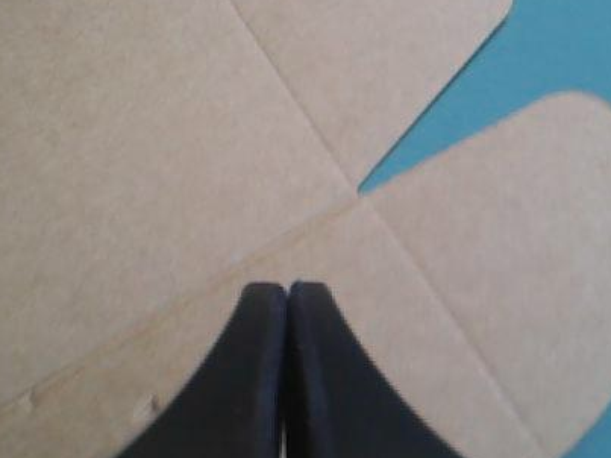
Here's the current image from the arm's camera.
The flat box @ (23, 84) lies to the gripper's left.
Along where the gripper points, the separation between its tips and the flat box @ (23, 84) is 170 mm.
